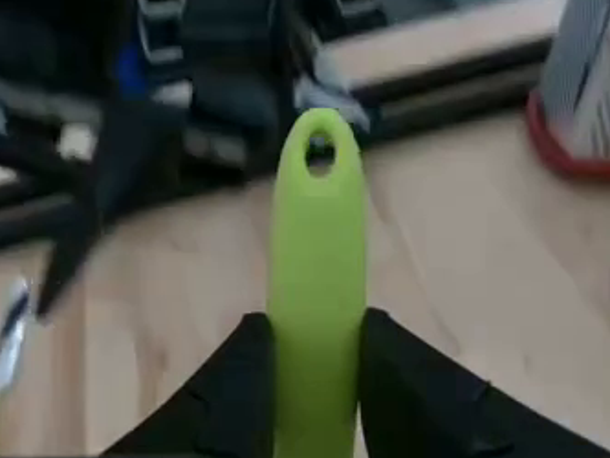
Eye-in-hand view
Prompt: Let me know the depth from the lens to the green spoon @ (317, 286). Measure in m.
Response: 0.099 m

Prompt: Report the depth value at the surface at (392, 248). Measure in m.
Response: 0.434 m

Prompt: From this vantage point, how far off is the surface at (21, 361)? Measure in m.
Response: 0.398 m

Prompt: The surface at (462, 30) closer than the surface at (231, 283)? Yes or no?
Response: No

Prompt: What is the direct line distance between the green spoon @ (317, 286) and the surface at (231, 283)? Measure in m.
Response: 0.334 m

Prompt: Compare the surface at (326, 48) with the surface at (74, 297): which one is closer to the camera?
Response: The surface at (74, 297)

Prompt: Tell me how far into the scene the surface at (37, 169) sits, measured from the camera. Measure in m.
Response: 0.457 m

